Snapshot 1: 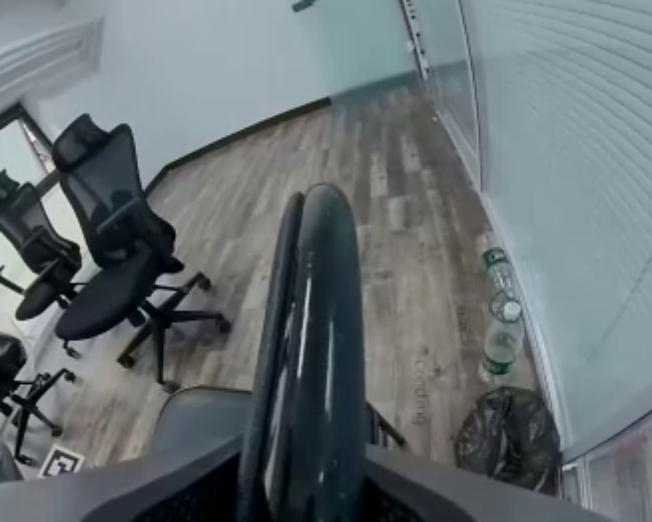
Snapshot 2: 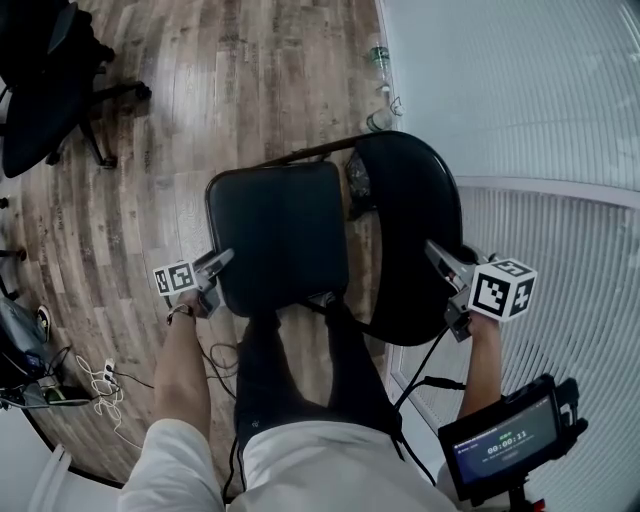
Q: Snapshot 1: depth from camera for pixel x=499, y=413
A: about 0.55 m
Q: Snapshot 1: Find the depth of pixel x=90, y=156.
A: about 1.12 m
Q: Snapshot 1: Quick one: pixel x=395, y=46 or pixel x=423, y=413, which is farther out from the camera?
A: pixel x=395, y=46
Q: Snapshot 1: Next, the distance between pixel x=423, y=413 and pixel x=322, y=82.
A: about 2.99 m
